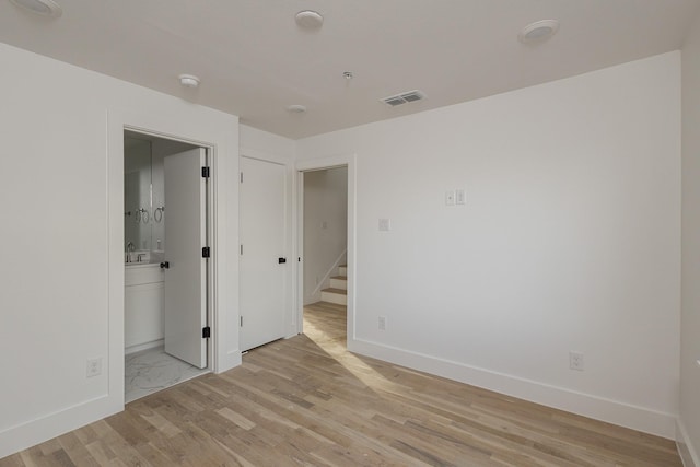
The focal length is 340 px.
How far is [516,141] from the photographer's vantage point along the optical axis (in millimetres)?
2668

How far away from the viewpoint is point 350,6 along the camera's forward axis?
64.2 inches

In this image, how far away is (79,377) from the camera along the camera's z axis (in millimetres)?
2293

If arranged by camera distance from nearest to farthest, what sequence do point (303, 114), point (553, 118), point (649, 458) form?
point (649, 458) → point (553, 118) → point (303, 114)

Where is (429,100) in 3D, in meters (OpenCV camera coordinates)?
(0.66, -1.11, 2.85)

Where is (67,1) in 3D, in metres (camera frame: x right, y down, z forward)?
(-1.34, -1.10, 1.62)

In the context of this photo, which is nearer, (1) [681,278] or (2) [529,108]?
(1) [681,278]

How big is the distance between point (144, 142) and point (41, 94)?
2.36 meters

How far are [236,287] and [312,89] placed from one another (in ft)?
6.30

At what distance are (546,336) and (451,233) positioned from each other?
3.48 ft

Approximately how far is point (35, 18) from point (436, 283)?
3159mm

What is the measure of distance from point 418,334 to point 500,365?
0.74 meters

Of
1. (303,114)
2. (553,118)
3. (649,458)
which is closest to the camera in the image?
(649,458)

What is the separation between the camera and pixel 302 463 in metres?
1.93

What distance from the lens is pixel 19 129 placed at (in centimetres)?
204

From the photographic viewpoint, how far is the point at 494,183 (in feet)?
9.09

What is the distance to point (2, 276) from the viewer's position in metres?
2.00

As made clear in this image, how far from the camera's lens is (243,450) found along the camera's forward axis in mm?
2047

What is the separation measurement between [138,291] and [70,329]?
1.54 metres

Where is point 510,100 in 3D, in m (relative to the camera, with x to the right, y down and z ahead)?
(1.26, -1.05, 2.68)

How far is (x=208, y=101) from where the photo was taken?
286 centimetres

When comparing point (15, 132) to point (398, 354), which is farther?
point (398, 354)

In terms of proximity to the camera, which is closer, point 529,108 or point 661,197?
point 661,197
